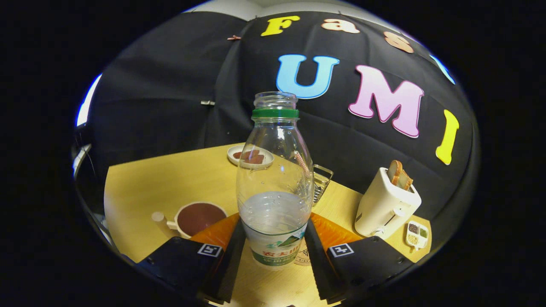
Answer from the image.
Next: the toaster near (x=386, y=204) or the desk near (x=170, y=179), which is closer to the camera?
toaster
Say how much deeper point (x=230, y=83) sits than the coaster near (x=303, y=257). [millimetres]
634
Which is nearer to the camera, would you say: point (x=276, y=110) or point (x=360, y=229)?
point (x=276, y=110)
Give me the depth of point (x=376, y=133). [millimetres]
455
